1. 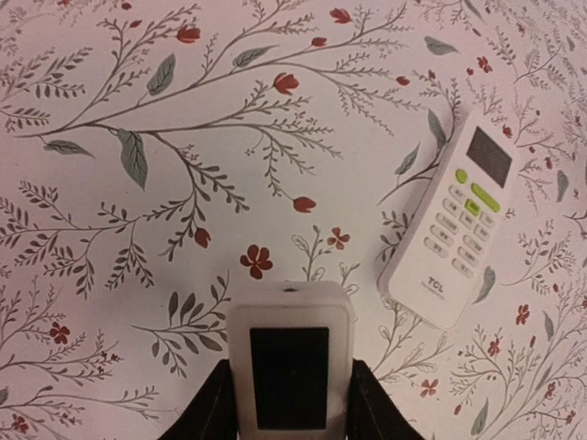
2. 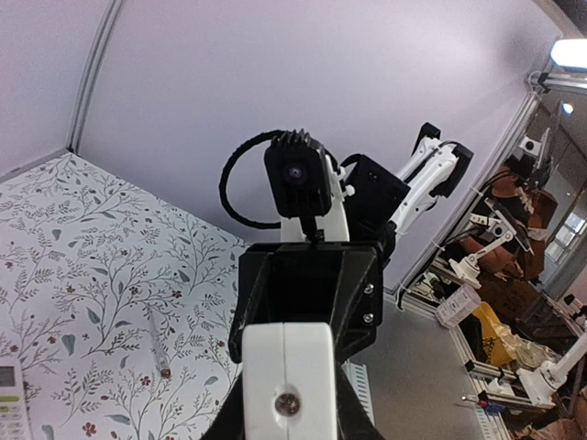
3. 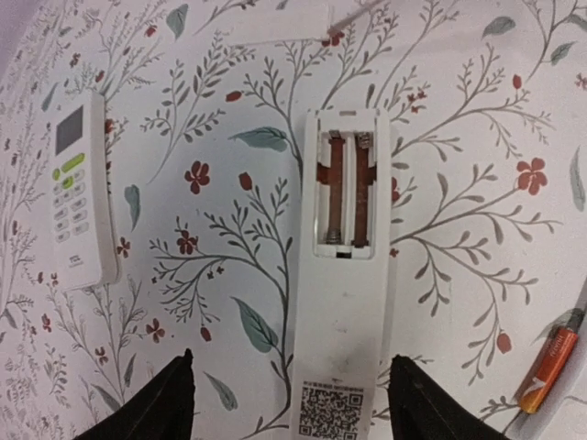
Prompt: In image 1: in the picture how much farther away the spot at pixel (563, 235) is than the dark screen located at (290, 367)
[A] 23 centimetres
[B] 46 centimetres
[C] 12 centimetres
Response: C

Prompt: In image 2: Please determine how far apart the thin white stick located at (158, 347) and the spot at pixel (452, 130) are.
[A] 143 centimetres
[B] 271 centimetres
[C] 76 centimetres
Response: C

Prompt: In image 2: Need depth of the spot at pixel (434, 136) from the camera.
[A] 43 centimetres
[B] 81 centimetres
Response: A

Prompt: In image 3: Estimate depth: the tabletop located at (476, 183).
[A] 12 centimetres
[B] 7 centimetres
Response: A

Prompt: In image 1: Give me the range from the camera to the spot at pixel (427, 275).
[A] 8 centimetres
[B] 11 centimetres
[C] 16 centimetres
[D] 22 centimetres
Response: C

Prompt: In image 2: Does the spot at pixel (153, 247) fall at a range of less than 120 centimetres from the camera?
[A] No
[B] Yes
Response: B

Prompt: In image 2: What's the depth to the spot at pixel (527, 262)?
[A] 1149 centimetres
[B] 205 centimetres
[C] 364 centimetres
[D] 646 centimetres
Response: C

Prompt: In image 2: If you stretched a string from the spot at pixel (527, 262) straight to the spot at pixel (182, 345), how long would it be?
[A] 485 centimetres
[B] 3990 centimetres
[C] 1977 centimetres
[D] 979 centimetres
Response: A

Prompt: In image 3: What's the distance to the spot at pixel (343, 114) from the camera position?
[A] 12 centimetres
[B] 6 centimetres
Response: A

